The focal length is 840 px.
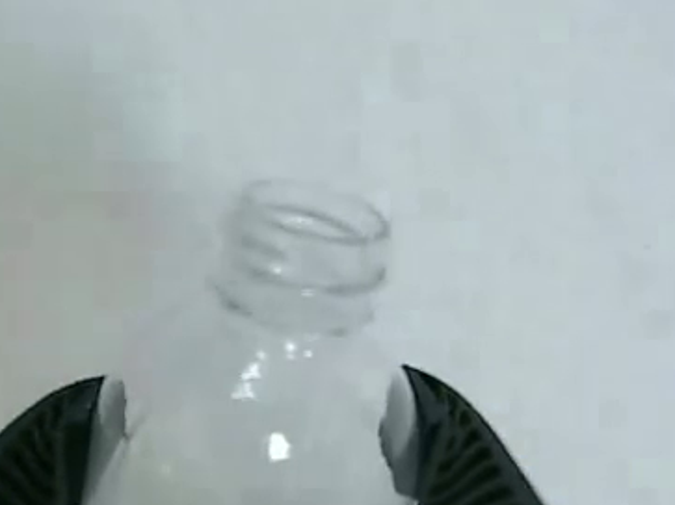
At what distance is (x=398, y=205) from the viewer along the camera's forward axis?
0.18m

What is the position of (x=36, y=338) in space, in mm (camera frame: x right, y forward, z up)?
(-71, 191, -20)

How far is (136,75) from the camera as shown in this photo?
17.9 centimetres

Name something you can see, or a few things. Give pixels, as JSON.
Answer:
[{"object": "bottle", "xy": [302, 262]}]

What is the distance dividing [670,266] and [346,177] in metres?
0.07

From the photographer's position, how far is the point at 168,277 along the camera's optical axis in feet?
0.61

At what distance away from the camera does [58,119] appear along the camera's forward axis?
0.596ft

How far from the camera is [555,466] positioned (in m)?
0.18

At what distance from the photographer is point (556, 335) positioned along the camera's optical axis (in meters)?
0.18

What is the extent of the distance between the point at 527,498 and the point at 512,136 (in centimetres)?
9.2

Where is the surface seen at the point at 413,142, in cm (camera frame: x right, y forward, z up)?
(1.6, 18.0, 2.3)

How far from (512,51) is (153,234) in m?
0.08

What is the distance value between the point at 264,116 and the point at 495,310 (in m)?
0.06

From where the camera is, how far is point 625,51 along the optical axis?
0.569ft

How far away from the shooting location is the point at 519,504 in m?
0.10
